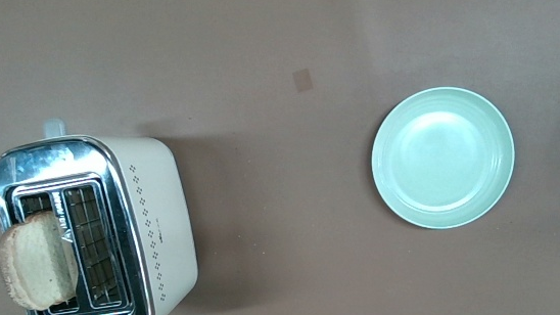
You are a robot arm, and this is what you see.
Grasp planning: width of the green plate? 20.0cm.
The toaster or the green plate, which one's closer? The toaster.
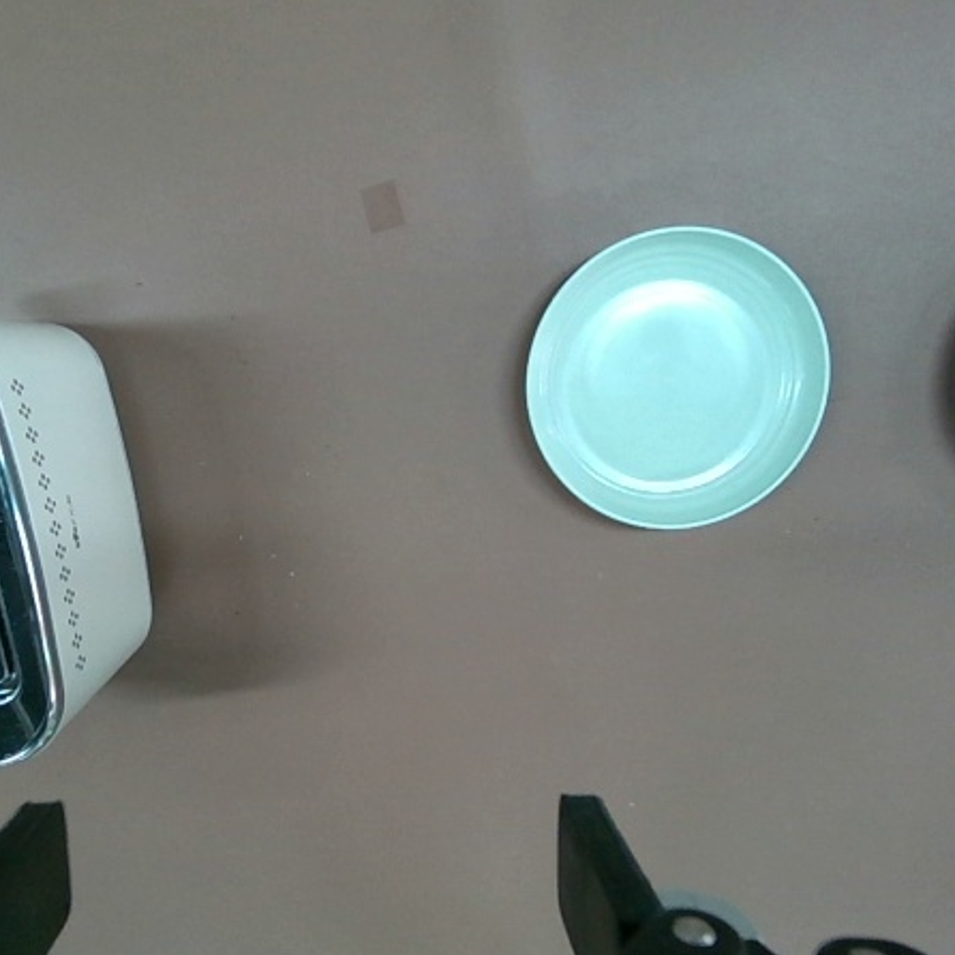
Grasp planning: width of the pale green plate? 20.0cm.
